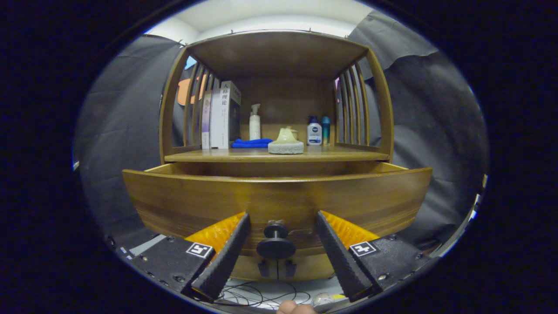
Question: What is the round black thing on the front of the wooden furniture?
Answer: It is a knob for pulling the drawer open.

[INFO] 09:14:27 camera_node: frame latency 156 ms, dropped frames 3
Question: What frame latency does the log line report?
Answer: 156 ms

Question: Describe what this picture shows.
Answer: A fisheye view shows a gripper with two jaws in front of a wooden cabinet with an open drawer and a shelf holding books, bottles and a few other items.

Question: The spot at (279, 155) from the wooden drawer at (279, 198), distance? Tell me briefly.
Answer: approx 13 cm

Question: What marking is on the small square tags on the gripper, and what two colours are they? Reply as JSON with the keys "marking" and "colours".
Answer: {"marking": "blocky printed marker pattern", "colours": ["black", "white"]}

